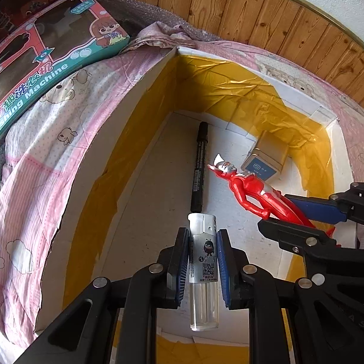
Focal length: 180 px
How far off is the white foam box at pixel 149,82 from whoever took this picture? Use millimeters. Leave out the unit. 162
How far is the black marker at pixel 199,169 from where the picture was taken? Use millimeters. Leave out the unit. 235
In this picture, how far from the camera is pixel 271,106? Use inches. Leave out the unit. 8.0
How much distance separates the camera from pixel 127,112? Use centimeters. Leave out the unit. 14.9
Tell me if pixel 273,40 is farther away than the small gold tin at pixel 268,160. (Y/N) Y.
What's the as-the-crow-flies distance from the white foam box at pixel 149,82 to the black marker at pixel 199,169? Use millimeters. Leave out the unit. 124
